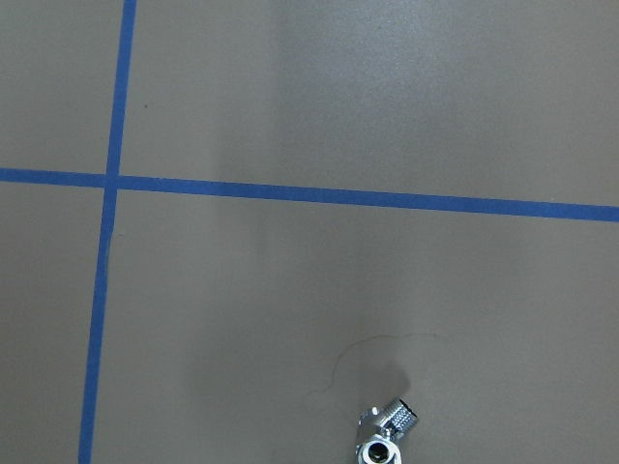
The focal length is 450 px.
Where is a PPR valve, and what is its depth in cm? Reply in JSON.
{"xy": [385, 425], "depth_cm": 27.0}
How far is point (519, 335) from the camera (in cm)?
29.6
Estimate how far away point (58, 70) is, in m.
0.336
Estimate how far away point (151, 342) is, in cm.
32.2
